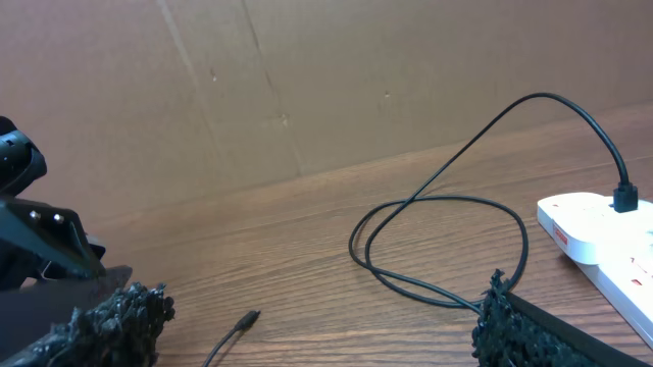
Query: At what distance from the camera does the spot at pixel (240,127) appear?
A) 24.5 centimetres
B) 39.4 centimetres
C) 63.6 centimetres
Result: C
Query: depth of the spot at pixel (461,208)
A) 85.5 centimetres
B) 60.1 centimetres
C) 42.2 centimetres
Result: C
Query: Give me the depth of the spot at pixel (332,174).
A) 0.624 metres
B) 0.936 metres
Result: A
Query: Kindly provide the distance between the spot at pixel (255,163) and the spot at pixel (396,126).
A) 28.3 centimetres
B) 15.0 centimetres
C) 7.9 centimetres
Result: A
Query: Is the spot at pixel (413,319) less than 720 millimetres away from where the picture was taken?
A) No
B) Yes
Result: B
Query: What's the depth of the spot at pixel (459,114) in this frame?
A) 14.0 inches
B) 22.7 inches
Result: B
